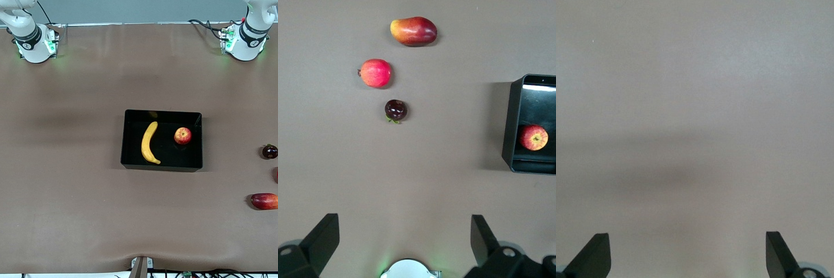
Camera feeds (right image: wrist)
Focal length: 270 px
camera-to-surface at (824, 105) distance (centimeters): 60.7
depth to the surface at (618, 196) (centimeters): 69.5
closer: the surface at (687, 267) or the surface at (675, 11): surface at (675, 11)
